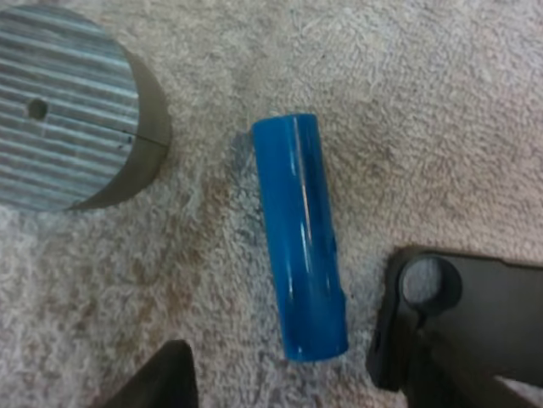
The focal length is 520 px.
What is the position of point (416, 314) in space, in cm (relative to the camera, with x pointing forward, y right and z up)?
(13.8, 3.6, -2.7)

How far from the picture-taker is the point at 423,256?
0.450ft

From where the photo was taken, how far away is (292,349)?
137mm

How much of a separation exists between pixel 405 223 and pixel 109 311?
3.52 inches

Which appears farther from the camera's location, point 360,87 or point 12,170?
point 360,87

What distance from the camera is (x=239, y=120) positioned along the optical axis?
149mm

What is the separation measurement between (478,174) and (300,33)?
0.07m

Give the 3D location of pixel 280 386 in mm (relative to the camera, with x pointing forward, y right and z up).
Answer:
(151, -1, -50)

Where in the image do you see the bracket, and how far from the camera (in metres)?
(484, 332), 0.136 metres

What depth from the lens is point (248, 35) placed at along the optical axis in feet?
0.49

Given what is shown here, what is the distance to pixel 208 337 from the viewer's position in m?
0.15

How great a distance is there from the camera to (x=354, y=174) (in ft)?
0.49

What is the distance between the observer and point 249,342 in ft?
0.49

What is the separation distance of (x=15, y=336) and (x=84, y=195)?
58 mm

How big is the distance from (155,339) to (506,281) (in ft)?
0.32

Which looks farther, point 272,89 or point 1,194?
point 272,89

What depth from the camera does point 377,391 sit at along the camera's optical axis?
150 mm
